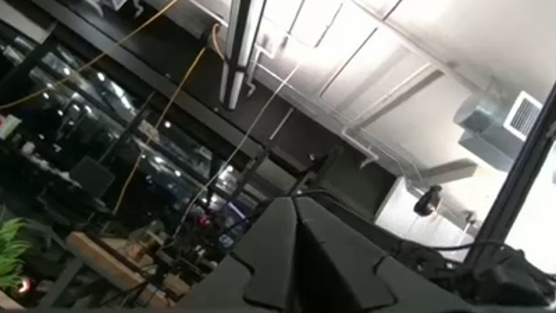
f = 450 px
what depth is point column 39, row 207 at 400.8 cm from the camera.
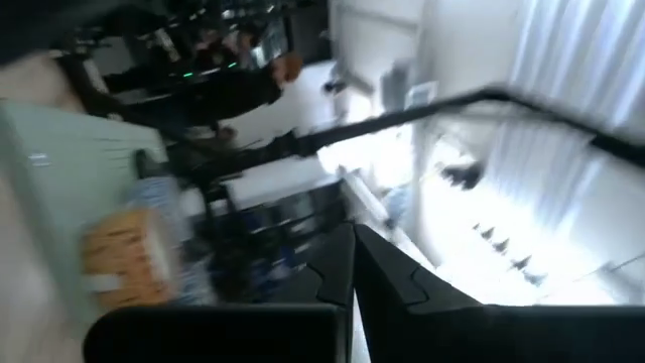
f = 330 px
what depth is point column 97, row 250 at 21.0 cm from the camera.
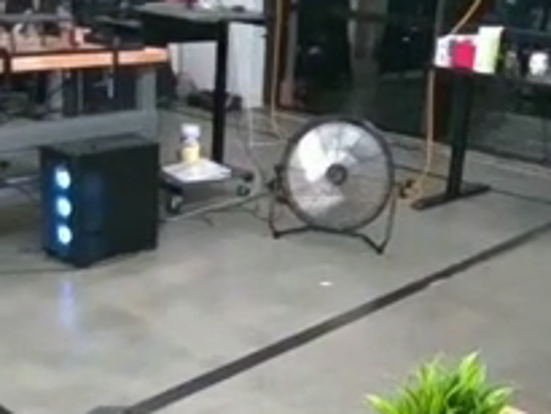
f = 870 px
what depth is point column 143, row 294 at 354.1 cm from the camera.
